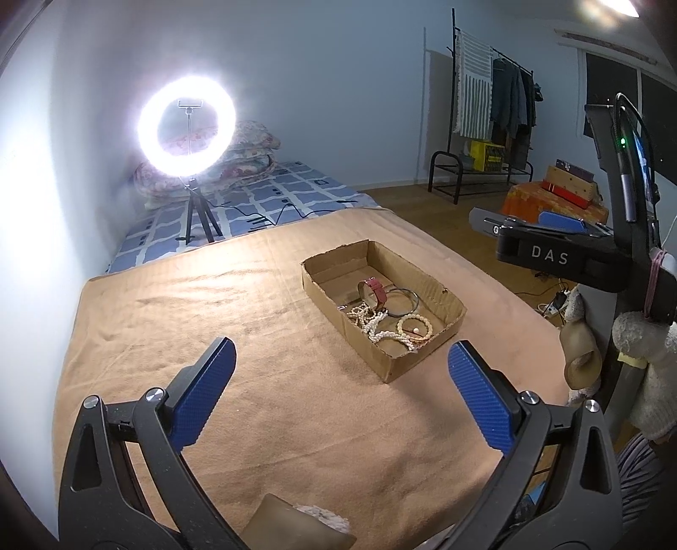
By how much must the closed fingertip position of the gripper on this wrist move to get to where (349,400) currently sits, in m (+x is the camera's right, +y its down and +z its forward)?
(0.015, 0.139, 0.178)

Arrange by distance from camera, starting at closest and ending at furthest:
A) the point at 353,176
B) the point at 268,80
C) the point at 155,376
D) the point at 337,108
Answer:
the point at 155,376 < the point at 268,80 < the point at 337,108 < the point at 353,176

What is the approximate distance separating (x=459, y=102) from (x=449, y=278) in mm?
1766

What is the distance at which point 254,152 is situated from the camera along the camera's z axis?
111.2cm

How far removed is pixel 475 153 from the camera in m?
1.888

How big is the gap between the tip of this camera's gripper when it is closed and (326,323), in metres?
0.302

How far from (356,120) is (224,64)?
3.400ft

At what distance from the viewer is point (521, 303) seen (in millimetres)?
454

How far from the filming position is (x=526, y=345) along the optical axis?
36.0cm

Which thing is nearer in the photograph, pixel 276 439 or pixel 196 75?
pixel 276 439

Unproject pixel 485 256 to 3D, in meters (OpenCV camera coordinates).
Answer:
(0.772, -0.059, 1.206)

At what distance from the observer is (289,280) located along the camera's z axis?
1.727ft

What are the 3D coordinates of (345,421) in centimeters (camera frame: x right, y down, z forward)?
(0.9, 19.1, 28.3)

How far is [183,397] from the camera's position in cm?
6.7

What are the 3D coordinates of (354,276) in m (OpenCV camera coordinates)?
(0.033, 0.017, 0.523)

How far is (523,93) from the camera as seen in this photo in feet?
4.707

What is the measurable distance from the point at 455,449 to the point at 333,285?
13.98 inches

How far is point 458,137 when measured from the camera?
79.52 inches

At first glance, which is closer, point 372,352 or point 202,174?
point 372,352

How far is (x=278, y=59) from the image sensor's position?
1.230 metres

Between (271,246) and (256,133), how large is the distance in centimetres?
72.7

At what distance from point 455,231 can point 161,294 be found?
148.5 cm

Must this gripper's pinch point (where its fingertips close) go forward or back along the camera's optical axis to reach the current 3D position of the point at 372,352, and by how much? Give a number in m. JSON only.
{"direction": "forward", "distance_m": 0.195}

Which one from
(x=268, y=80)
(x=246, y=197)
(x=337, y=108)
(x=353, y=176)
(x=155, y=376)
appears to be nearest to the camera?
(x=155, y=376)

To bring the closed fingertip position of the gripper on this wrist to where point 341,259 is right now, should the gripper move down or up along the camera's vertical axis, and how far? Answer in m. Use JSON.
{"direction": "up", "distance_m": 0.050}

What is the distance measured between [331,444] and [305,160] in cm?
176.1

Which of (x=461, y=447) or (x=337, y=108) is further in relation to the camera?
(x=337, y=108)
